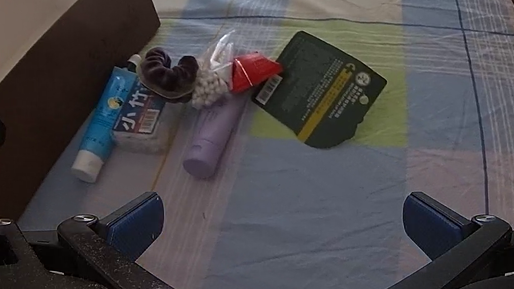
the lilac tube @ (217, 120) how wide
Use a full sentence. The true width of the lilac tube @ (217, 120) is 3.3 centimeters.
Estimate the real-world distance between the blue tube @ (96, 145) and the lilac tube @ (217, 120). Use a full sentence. From the blue tube @ (96, 145) to the lilac tube @ (217, 120) it is 12.7 centimeters.
